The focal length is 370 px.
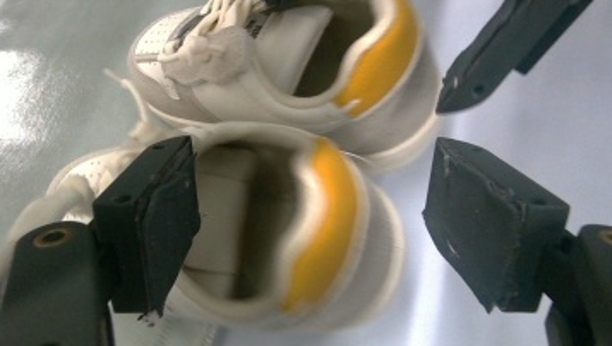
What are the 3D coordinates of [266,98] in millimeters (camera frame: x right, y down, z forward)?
(-14, -26, 131)

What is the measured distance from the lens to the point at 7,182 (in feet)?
0.689

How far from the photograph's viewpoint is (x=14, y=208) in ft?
0.666

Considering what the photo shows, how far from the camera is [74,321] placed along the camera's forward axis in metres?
0.051

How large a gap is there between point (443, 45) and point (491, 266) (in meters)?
0.160

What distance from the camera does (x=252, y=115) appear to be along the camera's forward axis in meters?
0.134

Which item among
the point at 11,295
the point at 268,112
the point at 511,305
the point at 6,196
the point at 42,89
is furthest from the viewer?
the point at 42,89

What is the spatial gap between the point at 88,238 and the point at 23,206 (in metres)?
0.180

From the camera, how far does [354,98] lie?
0.126m

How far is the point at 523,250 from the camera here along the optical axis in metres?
0.071

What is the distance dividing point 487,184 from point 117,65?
22.9 centimetres

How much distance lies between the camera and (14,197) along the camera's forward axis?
0.675ft

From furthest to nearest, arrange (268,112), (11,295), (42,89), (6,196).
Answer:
(42,89), (6,196), (268,112), (11,295)

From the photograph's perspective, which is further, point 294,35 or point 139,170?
point 294,35

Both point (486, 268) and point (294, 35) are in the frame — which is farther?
point (294, 35)

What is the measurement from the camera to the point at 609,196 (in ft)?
0.550

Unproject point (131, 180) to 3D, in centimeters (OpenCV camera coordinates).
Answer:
(-3.7, 0.2, 7.8)

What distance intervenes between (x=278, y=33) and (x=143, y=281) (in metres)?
0.099

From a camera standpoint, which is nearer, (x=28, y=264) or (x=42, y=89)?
(x=28, y=264)

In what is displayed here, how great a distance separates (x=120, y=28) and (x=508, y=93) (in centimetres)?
23.8

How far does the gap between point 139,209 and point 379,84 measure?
86 millimetres

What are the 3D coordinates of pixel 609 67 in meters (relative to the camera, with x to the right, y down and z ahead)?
(0.150, -0.052, 0.189)

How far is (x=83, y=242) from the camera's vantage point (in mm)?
67
